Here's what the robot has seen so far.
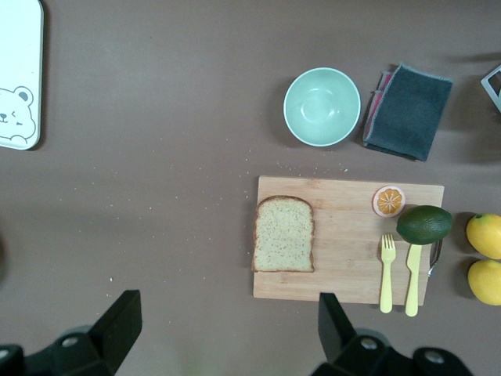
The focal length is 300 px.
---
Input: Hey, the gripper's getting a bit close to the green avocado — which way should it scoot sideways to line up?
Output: right
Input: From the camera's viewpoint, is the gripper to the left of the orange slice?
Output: yes
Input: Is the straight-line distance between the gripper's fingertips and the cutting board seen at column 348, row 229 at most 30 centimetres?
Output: no
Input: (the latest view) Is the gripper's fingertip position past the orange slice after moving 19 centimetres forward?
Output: no
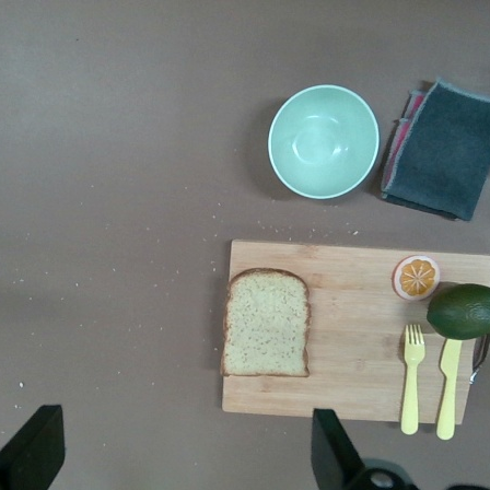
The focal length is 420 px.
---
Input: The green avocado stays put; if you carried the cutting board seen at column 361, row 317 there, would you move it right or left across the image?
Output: right
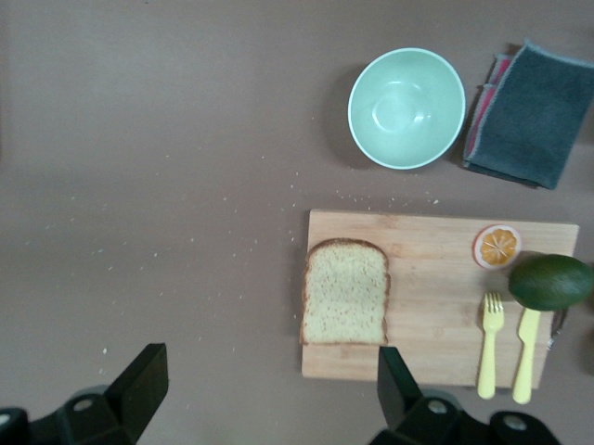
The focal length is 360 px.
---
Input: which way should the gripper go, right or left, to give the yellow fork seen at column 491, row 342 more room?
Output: left
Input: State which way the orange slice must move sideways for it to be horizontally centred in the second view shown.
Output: left
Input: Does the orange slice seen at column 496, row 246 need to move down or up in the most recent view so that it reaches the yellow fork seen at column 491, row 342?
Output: down
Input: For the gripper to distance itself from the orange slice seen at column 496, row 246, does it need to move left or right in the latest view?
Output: left
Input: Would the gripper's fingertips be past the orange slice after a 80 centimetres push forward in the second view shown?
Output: yes
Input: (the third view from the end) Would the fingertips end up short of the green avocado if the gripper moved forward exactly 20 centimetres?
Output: yes
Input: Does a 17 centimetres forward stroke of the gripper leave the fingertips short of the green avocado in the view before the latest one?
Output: yes
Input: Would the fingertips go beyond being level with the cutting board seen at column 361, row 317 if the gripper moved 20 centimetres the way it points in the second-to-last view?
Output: no
